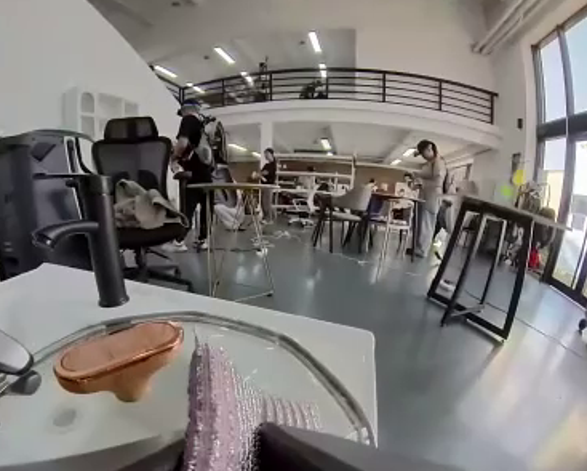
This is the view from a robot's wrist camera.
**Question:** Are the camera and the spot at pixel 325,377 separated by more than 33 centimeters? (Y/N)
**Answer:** N

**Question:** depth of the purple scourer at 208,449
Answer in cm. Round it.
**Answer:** Roughly 5 centimeters.

